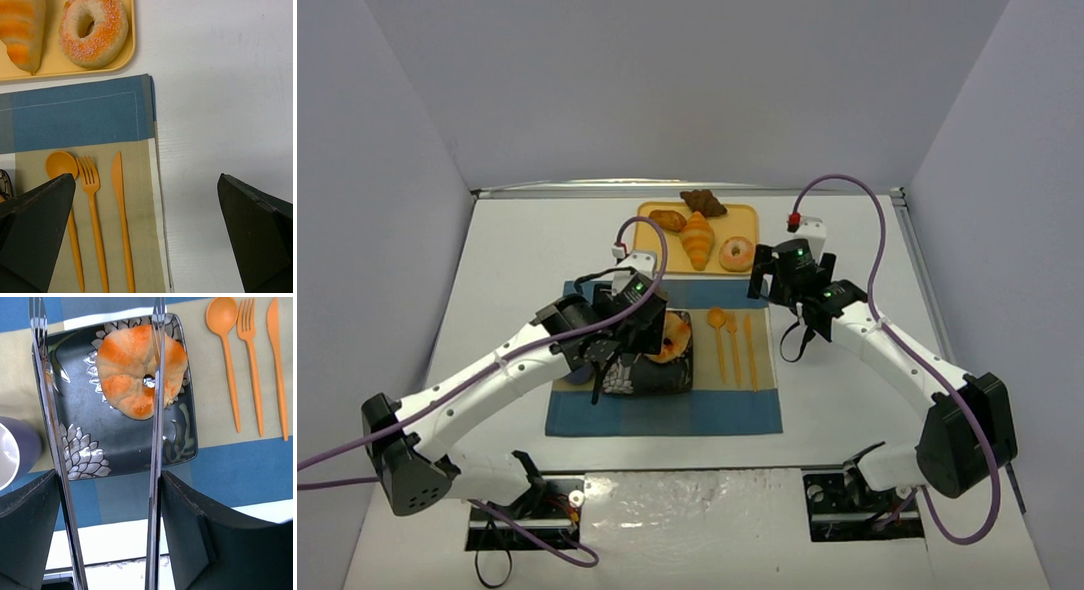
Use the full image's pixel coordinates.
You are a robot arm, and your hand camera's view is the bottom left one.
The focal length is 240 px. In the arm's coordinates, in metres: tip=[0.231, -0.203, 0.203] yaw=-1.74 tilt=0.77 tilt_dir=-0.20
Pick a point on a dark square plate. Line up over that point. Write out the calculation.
Dark square plate: pixel (122, 459)
Going straight down, the gripper lands at: (113, 444)
Offset right in the image ≈ 0.013 m
Offset up in the image ≈ -0.020 m
Image right, in the arm's axes = (cos(yaw), sin(yaw)) = (cos(-1.74), sin(-1.74)) = (-0.168, -0.986)
Image up, in the arm's axes = (-sin(yaw), cos(yaw)) = (0.986, -0.168)
Move = offset right × image right + offset up × image up = 0.013 × (-0.168, -0.986) + (-0.020) × (0.986, -0.168) = (-0.022, -0.009) m
Goal = tip + move = (0.231, -0.203) + (-0.022, -0.009) = (0.209, -0.212) m
Distance to move = √((-0.022)² + (-0.009)²) = 0.024 m
Lined up to begin with (within 0.02 m)? 0.024 ≥ 0.02, so no
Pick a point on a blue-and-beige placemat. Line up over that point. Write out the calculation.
Blue-and-beige placemat: pixel (250, 474)
Going straight down, the gripper lands at: (113, 444)
Offset right in the image ≈ 0.197 m
Offset up in the image ≈ -0.043 m
Image right, in the arm's axes = (cos(yaw), sin(yaw)) = (cos(-1.74), sin(-1.74)) = (-0.168, -0.986)
Image up, in the arm's axes = (-sin(yaw), cos(yaw)) = (0.986, -0.168)
Move = offset right × image right + offset up × image up = 0.197 × (-0.168, -0.986) + (-0.043) × (0.986, -0.168) = (-0.075, -0.187) m
Goal = tip + move = (0.231, -0.203) + (-0.075, -0.187) = (0.156, -0.390) m
Distance to move = √((-0.075)² + (-0.187)²) = 0.201 m
Lined up to begin with (within 0.02 m)? 0.201 ≥ 0.02, so no
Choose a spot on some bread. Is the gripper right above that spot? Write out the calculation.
Bread: pixel (137, 370)
Going straight down, the gripper lands at: (113, 444)
Offset right in the image ≈ 0.028 m
Offset up in the image ≈ 0.090 m
Image right, in the arm's axes = (cos(yaw), sin(yaw)) = (cos(-1.74), sin(-1.74)) = (-0.168, -0.986)
Image up, in the arm's axes = (-sin(yaw), cos(yaw)) = (0.986, -0.168)
Move = offset right × image right + offset up × image up = 0.028 × (-0.168, -0.986) + 0.090 × (0.986, -0.168) = (0.084, -0.043) m
Goal = tip + move = (0.231, -0.203) + (0.084, -0.043) = (0.315, -0.246) m
Distance to move = √(0.084² + (-0.043)²) = 0.094 m
Lined up (within 0.02 m)? 0.094 ≥ 0.02, so no
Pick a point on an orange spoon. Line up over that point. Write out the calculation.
Orange spoon: pixel (225, 352)
Going straight down, the gripper lands at: (113, 444)
Offset right in the image ≈ 0.147 m
Offset up in the image ≈ 0.124 m
Image right, in the arm's axes = (cos(yaw), sin(yaw)) = (cos(-1.74), sin(-1.74)) = (-0.168, -0.986)
Image up, in the arm's axes = (-sin(yaw), cos(yaw)) = (0.986, -0.168)
Move = offset right × image right + offset up × image up = 0.147 × (-0.168, -0.986) + 0.124 × (0.986, -0.168) = (0.098, -0.166) m
Goal = tip + move = (0.231, -0.203) + (0.098, -0.166) = (0.329, -0.369) m
Distance to move = √(0.098² + (-0.166)²) = 0.193 m
Lined up to begin with (within 0.02 m)? 0.193 ≥ 0.02, so no
